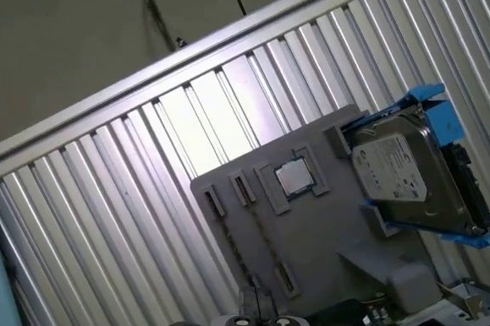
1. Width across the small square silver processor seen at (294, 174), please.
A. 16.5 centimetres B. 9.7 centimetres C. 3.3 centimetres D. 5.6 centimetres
C
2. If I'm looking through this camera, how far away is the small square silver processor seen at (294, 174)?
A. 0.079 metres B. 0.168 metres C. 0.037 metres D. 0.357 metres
D
